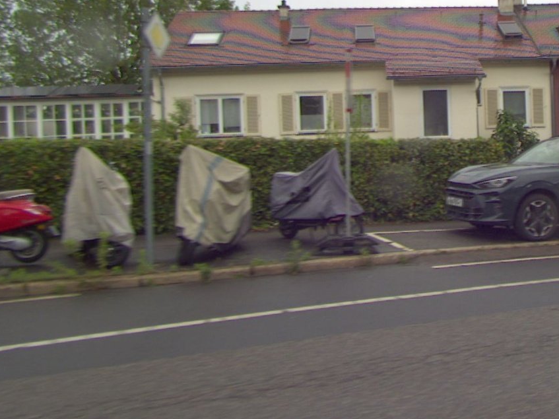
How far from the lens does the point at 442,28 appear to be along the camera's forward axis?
25081mm

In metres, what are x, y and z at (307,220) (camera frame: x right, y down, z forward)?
(0.42, 0.16, 9.51)

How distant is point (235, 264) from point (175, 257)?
0.70 meters

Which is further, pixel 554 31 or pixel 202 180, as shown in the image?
pixel 554 31

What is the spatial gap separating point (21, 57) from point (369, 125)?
19125 millimetres

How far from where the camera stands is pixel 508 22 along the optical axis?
80.4 ft

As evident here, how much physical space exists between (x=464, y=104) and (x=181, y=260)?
15.9m

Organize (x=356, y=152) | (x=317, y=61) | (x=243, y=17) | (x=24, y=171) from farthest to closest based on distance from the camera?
(x=243, y=17)
(x=317, y=61)
(x=356, y=152)
(x=24, y=171)

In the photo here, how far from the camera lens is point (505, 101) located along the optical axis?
2307 cm

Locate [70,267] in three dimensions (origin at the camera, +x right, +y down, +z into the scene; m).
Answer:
(-2.39, 0.64, 8.52)

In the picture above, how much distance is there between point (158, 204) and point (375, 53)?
46.0 ft

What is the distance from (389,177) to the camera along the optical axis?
1203 cm

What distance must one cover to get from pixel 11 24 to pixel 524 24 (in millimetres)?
25717

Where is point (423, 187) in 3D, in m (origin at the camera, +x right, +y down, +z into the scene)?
(2.72, -0.40, 12.18)

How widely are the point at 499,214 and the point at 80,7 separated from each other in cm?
2928

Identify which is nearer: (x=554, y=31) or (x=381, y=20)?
(x=554, y=31)

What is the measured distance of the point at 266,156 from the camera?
11.8 m

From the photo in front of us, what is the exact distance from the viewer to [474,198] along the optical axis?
9429mm

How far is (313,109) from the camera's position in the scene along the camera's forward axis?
26.7 metres

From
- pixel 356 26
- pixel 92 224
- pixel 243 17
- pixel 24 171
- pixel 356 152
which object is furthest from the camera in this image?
pixel 243 17

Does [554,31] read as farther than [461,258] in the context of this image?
Yes

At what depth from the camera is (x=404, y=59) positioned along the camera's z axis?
890 inches

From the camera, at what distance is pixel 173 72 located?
24.1 meters
